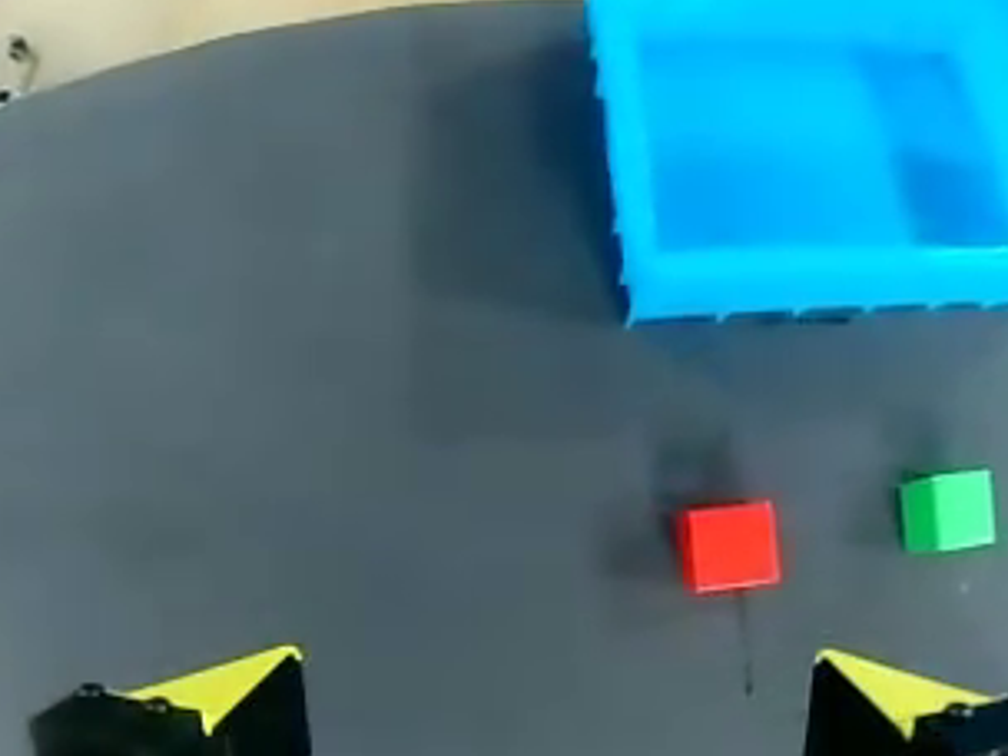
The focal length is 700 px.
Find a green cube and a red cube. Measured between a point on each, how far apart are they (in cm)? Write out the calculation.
Green cube: at (943, 508), depth ≈ 23.8 cm
Red cube: at (724, 545), depth ≈ 23.9 cm
Gap across the image ≈ 9.0 cm
Depth gap = 23.9 - 23.8 = 0.1 cm
Straight-line distance = √(gap across the image² + depth gap²) = √(9.0² + 0.1²) = 9.0 cm
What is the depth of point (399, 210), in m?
0.29
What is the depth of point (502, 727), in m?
0.25
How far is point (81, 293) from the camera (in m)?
0.28
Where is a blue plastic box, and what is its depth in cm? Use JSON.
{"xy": [843, 147], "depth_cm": 29.6}
